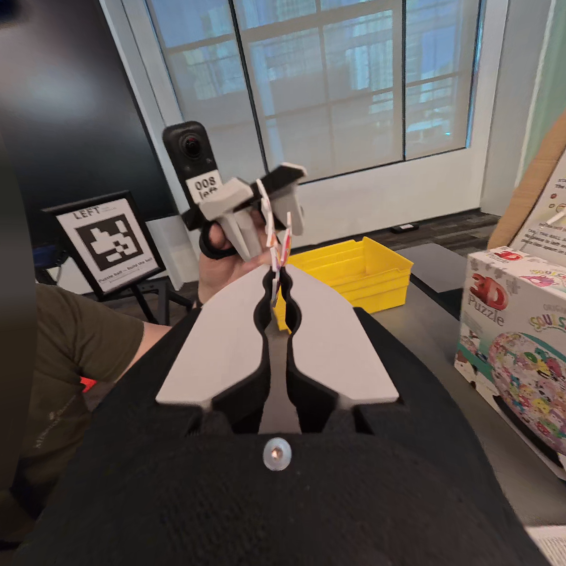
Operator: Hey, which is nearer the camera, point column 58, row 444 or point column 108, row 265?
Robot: Point column 58, row 444.
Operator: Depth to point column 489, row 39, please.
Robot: 2.36 m.
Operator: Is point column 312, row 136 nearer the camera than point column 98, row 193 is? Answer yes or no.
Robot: No.
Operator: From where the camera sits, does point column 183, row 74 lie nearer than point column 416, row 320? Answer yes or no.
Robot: No.
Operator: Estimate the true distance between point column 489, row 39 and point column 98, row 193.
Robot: 3.63 m.
